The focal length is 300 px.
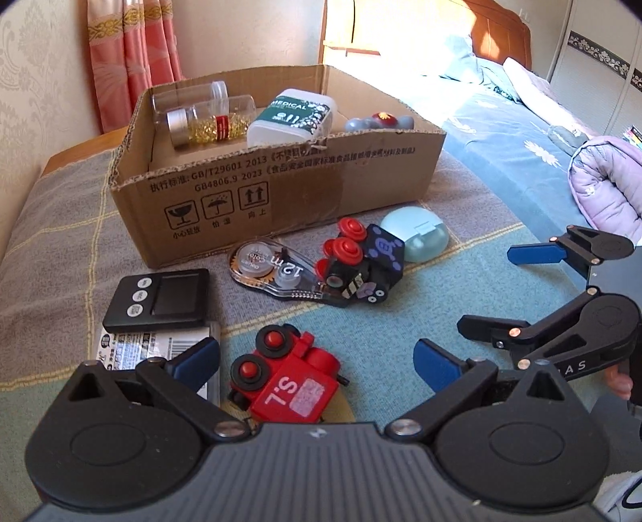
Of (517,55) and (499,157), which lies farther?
(517,55)

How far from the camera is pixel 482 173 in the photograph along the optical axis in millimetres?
633

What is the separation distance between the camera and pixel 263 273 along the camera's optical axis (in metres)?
0.195

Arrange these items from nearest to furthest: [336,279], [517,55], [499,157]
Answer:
[336,279]
[499,157]
[517,55]

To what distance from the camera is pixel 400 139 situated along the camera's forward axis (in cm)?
19.9

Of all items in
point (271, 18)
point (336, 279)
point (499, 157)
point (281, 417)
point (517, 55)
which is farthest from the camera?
point (517, 55)

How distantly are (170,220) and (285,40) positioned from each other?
1.437 meters

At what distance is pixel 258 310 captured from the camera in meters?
0.188

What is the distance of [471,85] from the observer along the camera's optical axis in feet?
3.800

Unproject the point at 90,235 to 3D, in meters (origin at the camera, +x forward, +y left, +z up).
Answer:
(0.211, 0.204, 0.031)

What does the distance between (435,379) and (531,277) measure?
0.654 ft

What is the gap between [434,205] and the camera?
27.5cm

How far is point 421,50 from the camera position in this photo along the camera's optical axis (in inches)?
43.62

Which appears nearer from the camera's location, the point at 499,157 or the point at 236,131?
the point at 236,131

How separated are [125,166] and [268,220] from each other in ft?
0.369

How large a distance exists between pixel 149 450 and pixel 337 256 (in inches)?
5.45

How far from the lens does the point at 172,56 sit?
0.742m

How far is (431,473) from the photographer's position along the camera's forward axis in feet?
0.148

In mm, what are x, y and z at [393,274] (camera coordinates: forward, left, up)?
(180, -46, -3)

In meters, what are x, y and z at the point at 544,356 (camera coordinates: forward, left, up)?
(0.115, -0.115, -0.044)

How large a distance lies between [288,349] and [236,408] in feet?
0.152

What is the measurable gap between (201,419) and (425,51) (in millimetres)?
1627

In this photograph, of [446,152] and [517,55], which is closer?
[446,152]
